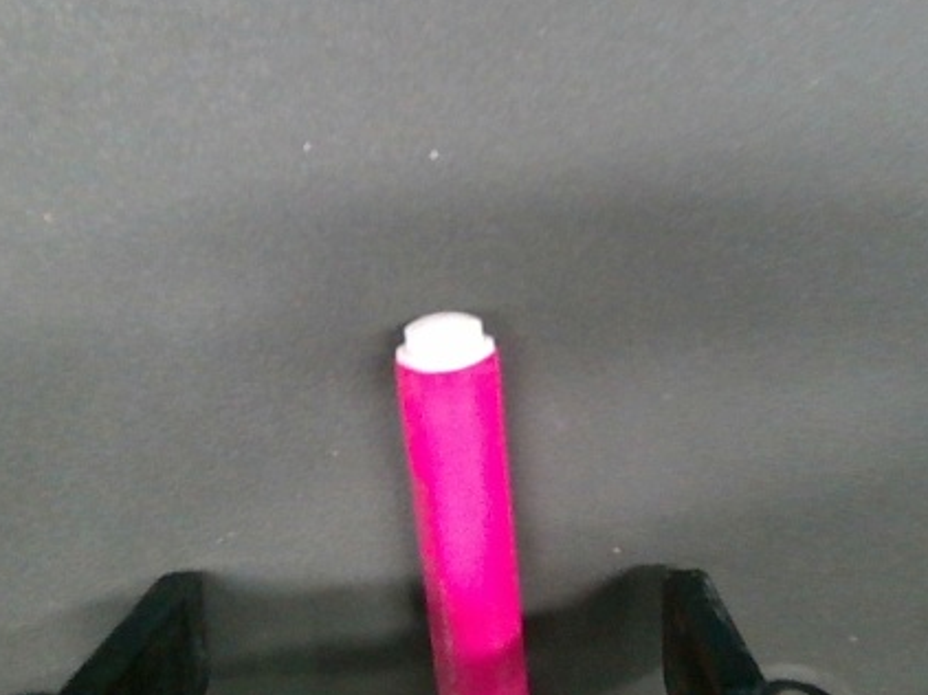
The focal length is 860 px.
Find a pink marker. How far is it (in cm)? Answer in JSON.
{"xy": [447, 359], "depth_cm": 13.1}
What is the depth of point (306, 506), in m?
0.144
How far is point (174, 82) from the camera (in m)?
0.128
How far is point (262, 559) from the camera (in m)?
0.146
